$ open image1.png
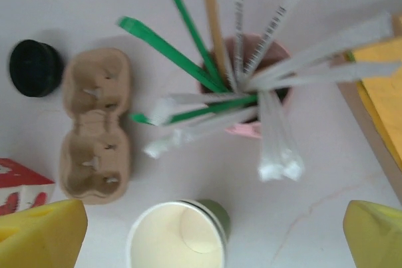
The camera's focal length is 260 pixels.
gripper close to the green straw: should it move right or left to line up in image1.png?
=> left
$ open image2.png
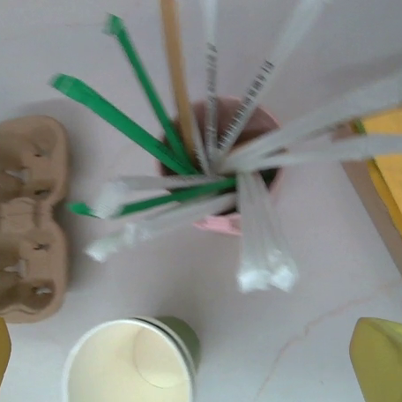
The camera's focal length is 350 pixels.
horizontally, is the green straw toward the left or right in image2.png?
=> left
